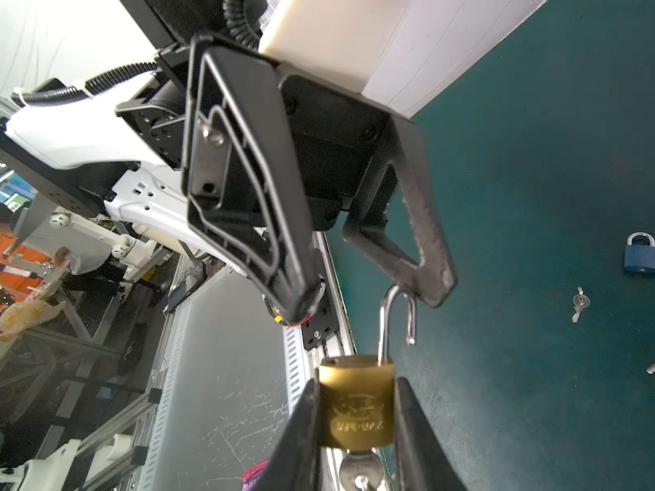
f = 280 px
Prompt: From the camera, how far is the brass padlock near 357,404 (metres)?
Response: 0.082m

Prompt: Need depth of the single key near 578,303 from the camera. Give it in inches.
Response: 10.6in

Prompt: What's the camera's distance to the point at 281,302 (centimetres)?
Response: 8.3cm

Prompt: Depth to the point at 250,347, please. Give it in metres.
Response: 0.584m

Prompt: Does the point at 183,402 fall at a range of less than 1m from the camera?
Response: yes

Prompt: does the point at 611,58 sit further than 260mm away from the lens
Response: yes

